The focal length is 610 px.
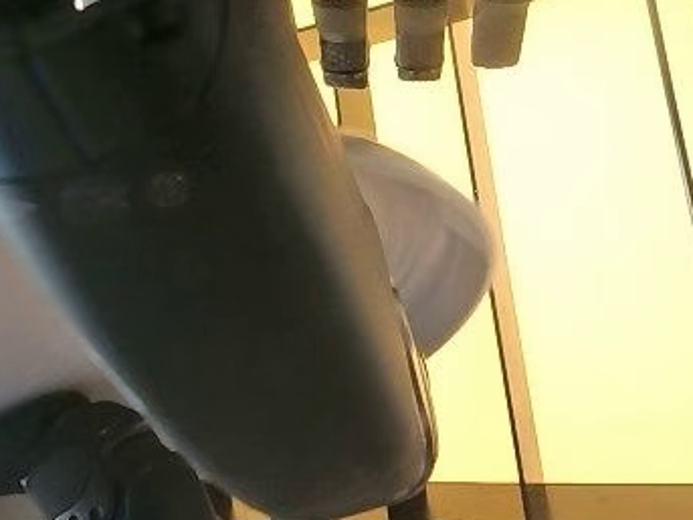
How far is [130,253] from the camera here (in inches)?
2.39

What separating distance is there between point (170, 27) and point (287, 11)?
16 millimetres

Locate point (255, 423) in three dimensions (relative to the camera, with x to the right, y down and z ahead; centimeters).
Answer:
(-1.2, 2.1, 8.4)

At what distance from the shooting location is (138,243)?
60 mm

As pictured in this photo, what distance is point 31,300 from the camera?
0.455 feet

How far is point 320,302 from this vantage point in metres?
0.07

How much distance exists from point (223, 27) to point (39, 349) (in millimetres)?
122

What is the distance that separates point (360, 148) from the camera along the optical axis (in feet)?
0.48

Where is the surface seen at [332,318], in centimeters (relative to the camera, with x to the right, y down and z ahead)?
(-0.2, 0.7, 7.6)

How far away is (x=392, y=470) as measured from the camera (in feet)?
0.34

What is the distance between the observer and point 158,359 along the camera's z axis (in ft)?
0.24

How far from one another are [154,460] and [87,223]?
123mm

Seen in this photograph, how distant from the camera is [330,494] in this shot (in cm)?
10.3

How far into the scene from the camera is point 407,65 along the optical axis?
0.16 m

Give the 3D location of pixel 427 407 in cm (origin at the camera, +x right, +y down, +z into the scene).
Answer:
(1.7, 3.0, 12.9)

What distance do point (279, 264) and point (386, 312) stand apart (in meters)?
0.03
